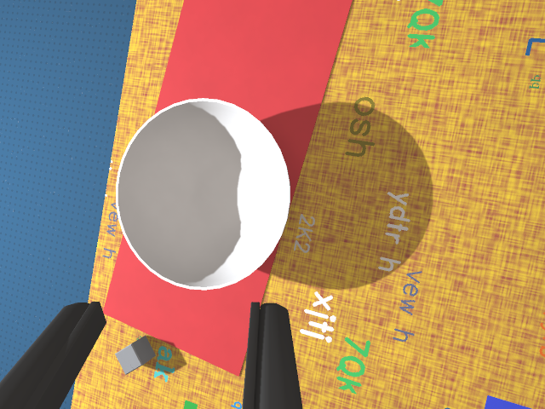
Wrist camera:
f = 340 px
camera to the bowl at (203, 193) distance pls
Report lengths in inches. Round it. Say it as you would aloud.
seventeen inches

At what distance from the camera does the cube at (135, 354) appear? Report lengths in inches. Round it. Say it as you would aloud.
seventeen inches

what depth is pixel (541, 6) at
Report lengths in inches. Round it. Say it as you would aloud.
thirteen inches

